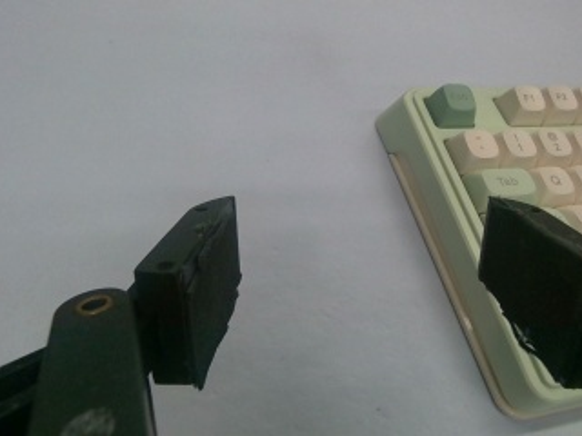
[request] Find how much deeper point (319, 280) is than point (110, 304) in this image.
1. 0.038 meters
2. 0.084 meters
[reply] 2
[request] If I'm looking through this camera, how far away is point (66, 135)?
1. 0.022 meters
2. 0.092 meters
3. 0.045 meters
4. 0.189 meters
[reply] 4
[request] What's the length of the vector from point (110, 304) to point (66, 135)?
1. 0.272 meters
2. 0.149 meters
3. 0.907 meters
4. 0.497 meters
[reply] 2
[request] Please verify whether the lens is less than 0.053 meters from point (550, 313).
1. No
2. Yes
[reply] 1
[request] How far is point (319, 280) from point (260, 184)?
1. 0.118 meters
2. 0.054 meters
[reply] 2
[request] Do you think point (260, 184) or point (333, 378) is closer to the camera?
1. point (260, 184)
2. point (333, 378)
[reply] 2
